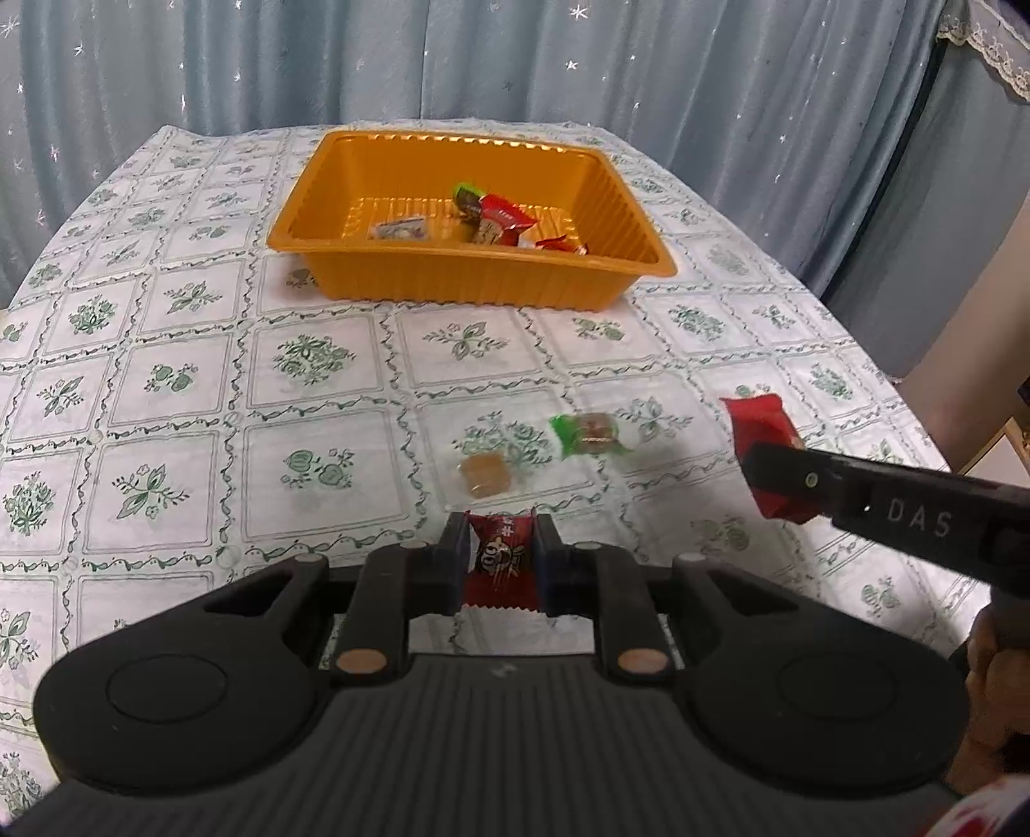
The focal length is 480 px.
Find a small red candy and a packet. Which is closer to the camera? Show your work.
Small red candy: at (501, 559), depth: about 13.5 cm
Packet: at (763, 422), depth: about 18.1 cm
Comparison: 13.5 < 18.1
Answer: small red candy
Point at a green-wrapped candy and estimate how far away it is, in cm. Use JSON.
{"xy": [589, 433], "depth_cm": 27.8}
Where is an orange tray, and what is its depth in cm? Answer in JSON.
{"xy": [450, 284], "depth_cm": 31.9}
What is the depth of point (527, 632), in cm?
19.8
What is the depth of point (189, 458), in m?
0.225
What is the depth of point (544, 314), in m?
0.350
